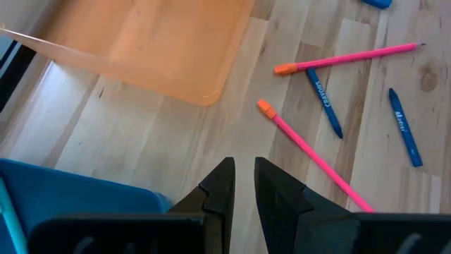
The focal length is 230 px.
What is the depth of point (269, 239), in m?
0.082
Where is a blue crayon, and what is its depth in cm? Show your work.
Pixel: (399, 116)
Edge pixels: (390, 88), (418, 166)
Span in pixels = sqrt((418 - 390)^2 + (166 - 88)^2) = 83 px
Real span ≈ 8.7 cm
Depth = focal length * real span / span in pixels = 230 * 8.7 / 83 = 24.1 cm
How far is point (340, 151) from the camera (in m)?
0.242
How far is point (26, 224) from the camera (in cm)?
23.4
